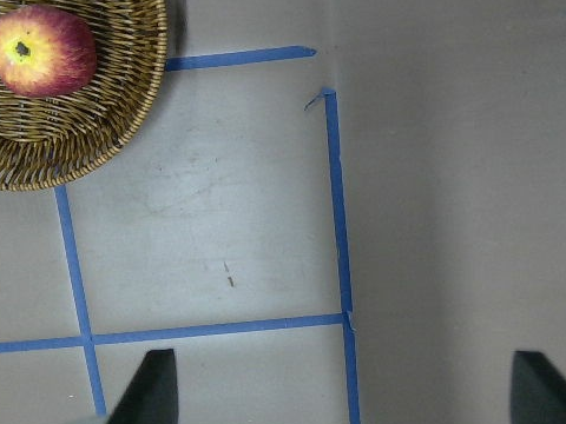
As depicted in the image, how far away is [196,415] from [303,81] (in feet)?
1.07

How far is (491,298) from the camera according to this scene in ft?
1.63

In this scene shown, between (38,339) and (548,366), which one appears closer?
(548,366)

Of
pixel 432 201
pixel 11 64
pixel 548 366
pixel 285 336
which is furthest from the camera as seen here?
pixel 285 336

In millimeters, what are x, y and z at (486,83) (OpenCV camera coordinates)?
(169, -108, 450)

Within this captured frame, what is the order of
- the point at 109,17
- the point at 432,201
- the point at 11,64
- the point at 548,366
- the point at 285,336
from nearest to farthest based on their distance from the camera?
the point at 548,366, the point at 11,64, the point at 109,17, the point at 432,201, the point at 285,336

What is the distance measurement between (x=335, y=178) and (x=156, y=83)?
168 millimetres

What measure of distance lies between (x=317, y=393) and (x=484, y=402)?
15.7 cm

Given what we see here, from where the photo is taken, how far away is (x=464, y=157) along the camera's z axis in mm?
465

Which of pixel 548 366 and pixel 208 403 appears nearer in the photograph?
pixel 548 366

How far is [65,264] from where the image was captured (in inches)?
19.43

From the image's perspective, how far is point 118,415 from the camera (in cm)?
11.7

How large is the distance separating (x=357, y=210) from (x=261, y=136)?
0.11 metres

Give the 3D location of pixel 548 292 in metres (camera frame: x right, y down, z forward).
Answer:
(0.239, 0.072, 0.492)

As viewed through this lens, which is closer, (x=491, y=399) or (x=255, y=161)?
(x=255, y=161)

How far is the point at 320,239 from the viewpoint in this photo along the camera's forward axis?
48.5 centimetres

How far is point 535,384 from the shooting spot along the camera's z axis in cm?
13.3

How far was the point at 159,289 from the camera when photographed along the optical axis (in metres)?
0.50

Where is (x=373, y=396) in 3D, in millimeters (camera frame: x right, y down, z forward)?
(85, 173, 521)

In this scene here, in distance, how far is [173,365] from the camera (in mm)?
147

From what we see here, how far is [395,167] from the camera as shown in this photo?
1.537 ft

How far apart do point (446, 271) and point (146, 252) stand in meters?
0.27

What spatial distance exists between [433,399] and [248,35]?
372 millimetres
